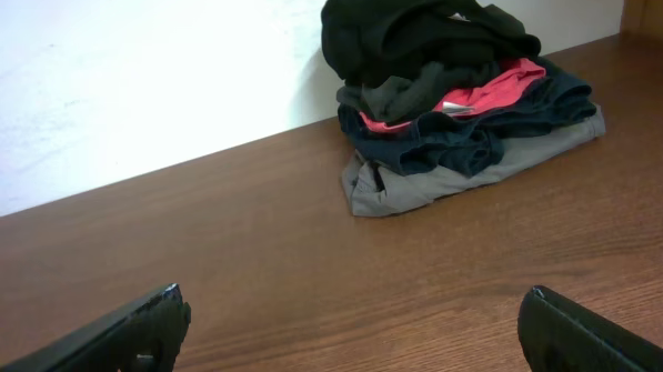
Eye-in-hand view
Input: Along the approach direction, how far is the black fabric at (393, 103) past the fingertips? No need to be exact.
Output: ~0.30 m
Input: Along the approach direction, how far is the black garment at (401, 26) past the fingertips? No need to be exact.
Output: ~0.34 m
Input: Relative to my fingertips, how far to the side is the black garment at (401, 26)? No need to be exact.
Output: right by 0.05 m
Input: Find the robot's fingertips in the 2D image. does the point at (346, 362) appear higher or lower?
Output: lower
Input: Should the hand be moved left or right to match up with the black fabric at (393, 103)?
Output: right
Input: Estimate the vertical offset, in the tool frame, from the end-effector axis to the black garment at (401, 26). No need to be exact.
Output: up by 0.05 m
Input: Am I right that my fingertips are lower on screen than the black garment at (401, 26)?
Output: yes
